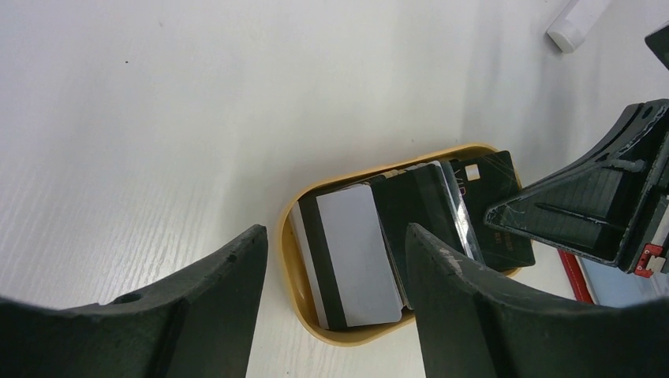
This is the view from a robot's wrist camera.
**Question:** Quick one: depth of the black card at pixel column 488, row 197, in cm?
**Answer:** 24.8 cm

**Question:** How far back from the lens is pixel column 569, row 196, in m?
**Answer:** 0.221 m

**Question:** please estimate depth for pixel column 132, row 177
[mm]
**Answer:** 214 mm

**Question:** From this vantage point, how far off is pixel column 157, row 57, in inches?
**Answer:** 9.0 in

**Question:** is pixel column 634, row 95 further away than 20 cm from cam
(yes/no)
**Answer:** Yes

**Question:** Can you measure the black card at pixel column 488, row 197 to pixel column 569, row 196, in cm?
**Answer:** 4.9 cm

